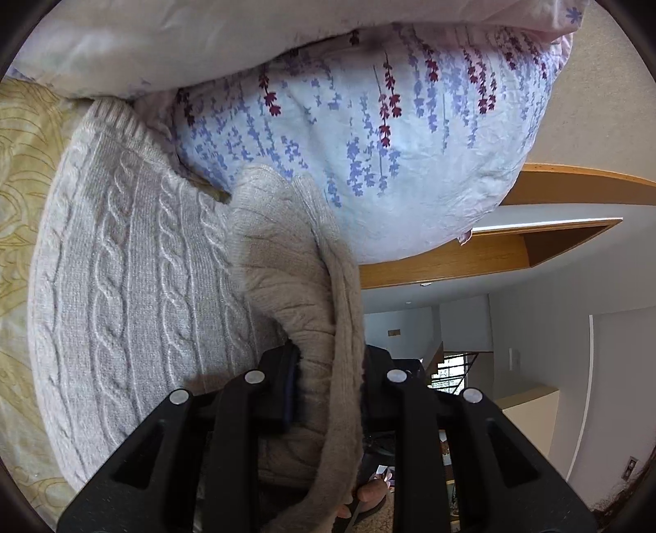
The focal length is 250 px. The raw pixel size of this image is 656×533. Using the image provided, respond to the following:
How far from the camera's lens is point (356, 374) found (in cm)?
8.1

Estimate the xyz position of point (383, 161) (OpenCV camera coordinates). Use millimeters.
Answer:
(49, -89, 196)

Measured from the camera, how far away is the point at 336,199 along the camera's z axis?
0.238 m

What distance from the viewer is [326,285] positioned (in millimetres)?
113

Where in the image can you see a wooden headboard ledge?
[574,180]

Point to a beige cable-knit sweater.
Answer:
(135,287)

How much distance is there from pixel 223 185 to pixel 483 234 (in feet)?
2.556

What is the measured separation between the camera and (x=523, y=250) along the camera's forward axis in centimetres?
143.8

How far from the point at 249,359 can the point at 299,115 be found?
162mm

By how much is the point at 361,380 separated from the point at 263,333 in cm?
5.9

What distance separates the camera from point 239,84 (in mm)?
140

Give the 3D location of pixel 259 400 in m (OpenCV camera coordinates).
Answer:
(-0.021, 0.042, 0.069)

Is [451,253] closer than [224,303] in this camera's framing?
No

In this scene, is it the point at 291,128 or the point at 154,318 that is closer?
the point at 154,318

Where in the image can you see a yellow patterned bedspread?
(25, 164)

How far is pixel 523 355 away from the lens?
251.7 cm

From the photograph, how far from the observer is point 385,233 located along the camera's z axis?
0.297 m

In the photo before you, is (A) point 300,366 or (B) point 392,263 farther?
(B) point 392,263

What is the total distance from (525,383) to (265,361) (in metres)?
3.884

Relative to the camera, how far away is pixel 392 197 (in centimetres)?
23.8
